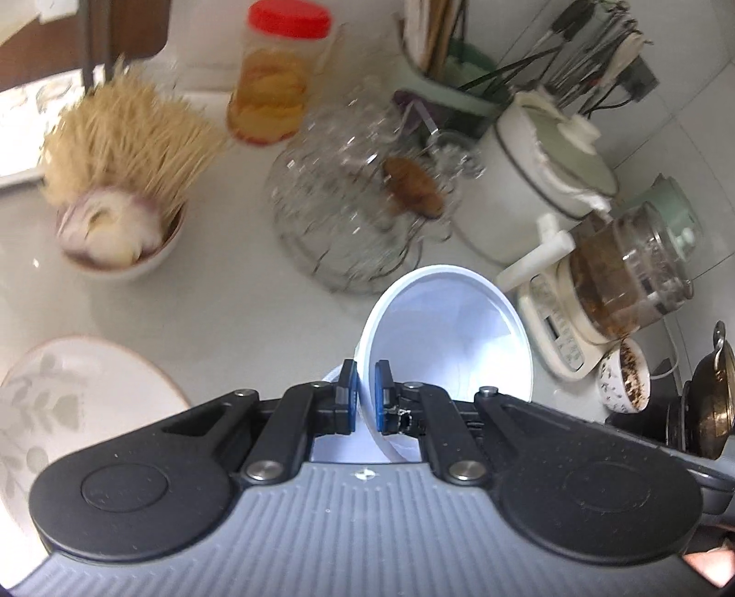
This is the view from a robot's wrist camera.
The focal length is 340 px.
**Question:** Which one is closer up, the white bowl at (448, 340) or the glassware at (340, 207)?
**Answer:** The white bowl.

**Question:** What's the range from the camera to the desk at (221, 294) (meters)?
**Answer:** Approx. 0.286 meters.

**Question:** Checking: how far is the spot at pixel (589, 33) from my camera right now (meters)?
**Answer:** Approx. 0.310 meters.

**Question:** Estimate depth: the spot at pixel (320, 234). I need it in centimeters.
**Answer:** Approx. 32.9 centimeters.

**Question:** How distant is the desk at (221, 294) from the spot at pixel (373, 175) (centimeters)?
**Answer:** Approx. 16.6 centimeters.

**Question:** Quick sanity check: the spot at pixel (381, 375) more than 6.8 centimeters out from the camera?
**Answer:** Yes.

